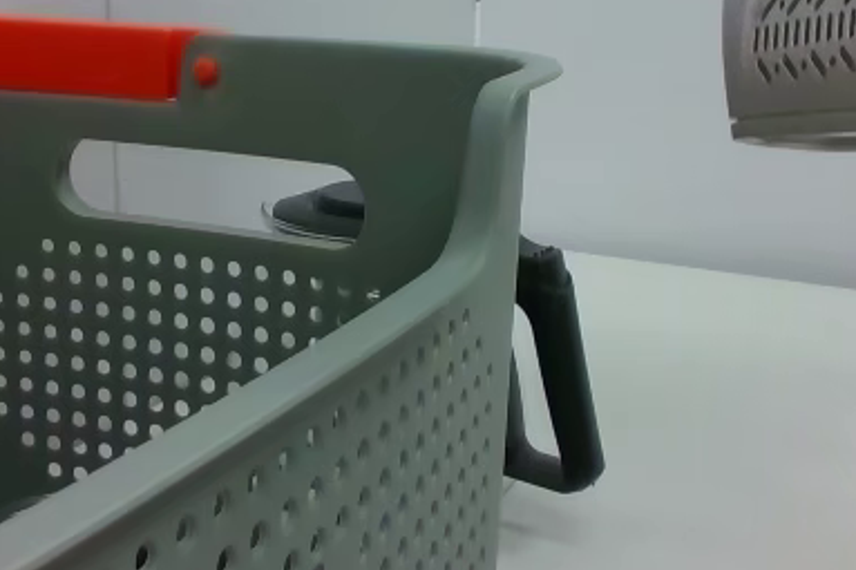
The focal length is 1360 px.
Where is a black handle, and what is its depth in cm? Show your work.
Position in the image: (544, 282)
Edges: (554, 249), (554, 490)
Apparent span = 490 − 249 = 241 px
Physical span ≈ 9.2 cm
Depth = focal length × physical span / apparent span = 1360 × 9.2 / 241 = 51.9 cm
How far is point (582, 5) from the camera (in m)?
0.892
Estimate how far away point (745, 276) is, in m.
0.857
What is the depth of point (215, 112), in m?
0.422
